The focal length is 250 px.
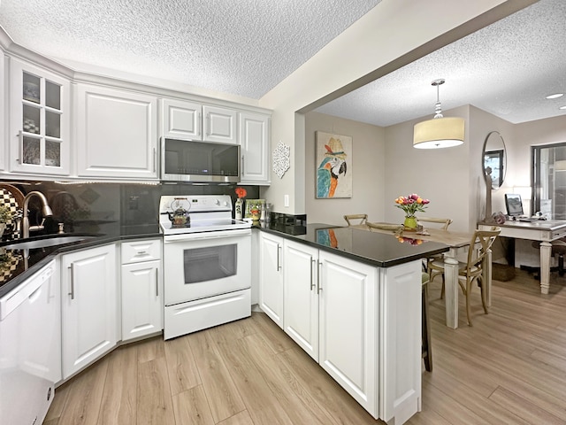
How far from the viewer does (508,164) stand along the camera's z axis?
14.2 feet

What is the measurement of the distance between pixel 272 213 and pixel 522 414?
2343 mm

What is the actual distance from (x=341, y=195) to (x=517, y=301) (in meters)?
2.52

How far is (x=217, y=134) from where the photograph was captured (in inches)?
101

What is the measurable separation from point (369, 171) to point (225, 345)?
376 cm

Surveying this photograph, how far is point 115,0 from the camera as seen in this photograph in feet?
5.08

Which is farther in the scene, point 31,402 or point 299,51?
point 299,51

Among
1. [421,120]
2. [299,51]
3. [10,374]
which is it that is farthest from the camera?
[421,120]

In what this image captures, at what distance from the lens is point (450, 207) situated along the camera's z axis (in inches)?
149

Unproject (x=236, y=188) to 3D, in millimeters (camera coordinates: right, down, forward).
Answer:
(-539, -283, 2902)

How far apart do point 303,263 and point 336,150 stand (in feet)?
8.96

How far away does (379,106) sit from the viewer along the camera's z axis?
142 inches

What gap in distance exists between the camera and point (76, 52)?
2119mm

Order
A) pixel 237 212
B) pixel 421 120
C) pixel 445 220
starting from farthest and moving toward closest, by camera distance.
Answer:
pixel 421 120 → pixel 445 220 → pixel 237 212

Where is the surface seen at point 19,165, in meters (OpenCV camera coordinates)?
(-1.77, -0.32, 1.67)

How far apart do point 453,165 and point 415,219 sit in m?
1.50

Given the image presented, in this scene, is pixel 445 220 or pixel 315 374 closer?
pixel 315 374

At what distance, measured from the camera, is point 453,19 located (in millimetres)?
1261

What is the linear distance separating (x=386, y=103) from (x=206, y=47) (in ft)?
8.27

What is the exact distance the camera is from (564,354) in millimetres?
1910

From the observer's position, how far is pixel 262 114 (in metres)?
2.82

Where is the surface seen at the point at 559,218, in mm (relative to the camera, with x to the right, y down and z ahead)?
(4519, 94, 4086)

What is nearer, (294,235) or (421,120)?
(294,235)
